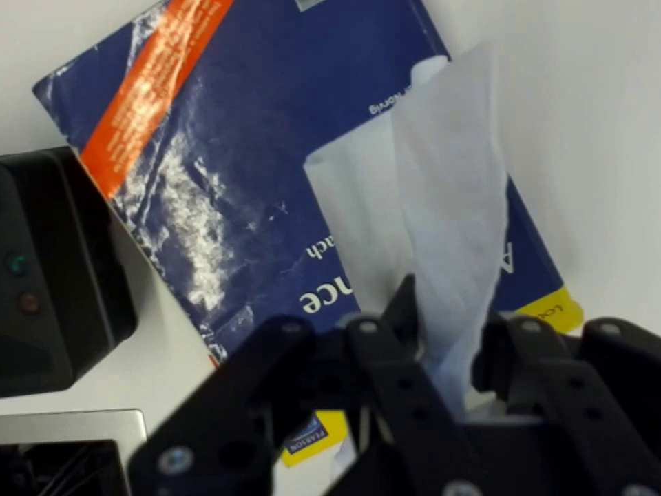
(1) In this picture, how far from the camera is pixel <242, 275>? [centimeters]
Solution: Approx. 26.3 centimeters
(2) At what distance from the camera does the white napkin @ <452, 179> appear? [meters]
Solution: Approx. 0.136 meters
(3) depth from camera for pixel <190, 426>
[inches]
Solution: Approx. 3.5 inches
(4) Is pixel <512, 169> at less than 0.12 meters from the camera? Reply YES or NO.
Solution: NO
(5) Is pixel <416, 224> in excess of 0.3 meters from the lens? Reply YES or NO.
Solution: NO
